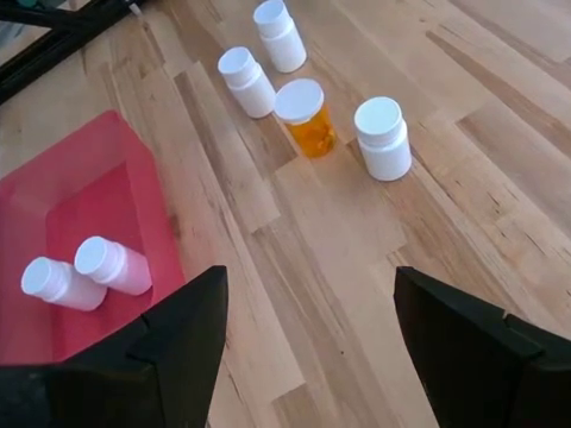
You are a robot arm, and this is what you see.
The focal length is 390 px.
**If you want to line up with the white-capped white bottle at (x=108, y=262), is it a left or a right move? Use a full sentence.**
Aligning the TCP with the white-capped white bottle at (x=108, y=262) requires a shift to the left.

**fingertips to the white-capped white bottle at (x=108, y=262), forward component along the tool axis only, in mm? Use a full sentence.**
The along-axis distance from the fingertips to the white-capped white bottle at (x=108, y=262) works out to 207 mm.

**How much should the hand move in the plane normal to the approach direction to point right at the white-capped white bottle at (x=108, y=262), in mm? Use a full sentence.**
To line the gripper up with the white-capped white bottle at (x=108, y=262) in its own frame, it should move 163 mm left and 104 mm down.

